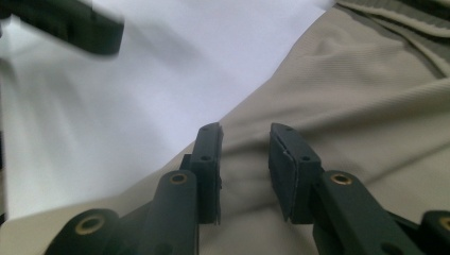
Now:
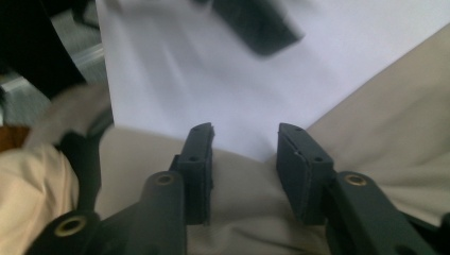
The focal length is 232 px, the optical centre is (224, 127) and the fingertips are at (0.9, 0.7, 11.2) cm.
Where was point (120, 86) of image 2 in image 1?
[16, 165]
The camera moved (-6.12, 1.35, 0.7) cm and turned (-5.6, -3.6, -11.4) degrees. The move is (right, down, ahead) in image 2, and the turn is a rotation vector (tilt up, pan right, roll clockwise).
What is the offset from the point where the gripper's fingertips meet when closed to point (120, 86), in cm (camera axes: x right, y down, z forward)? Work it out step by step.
In image 1: (16, 165)
Lens distortion: small
With the camera's turn undone = (16, 165) rotated by (5.6, 3.6, 11.4) degrees = (40, 103)
Parallax in x = 40 - 120 = -80 px
Pixels from centre = 40 - 224 = -184 px
Depth = (focal length * move right - pixels from centre * move ahead) / parallax = (232 * (-6.12) - (-184) * 0.7) / (-80) = (-1419.84 - (-128.8)) / (-80) = -1291.04 / (-80) = 16.1 cm
Right of the camera = (x - centre x) * depth / focal length = (120 - 224) * 16.1 / 232 = -7.2 cm
Down from the camera = (y - centre y) * depth / focal length = (86 - 127) * 16.1 / 232 = -2.8 cm
From the fingertips = (right, down, depth) - fingertips = (-7.2, -2.8, 16.1) - (0.9, 0.7, 11.2) = (-8.1, -3.5, 4.9) cm
Would closing now pinch that exact spot? no
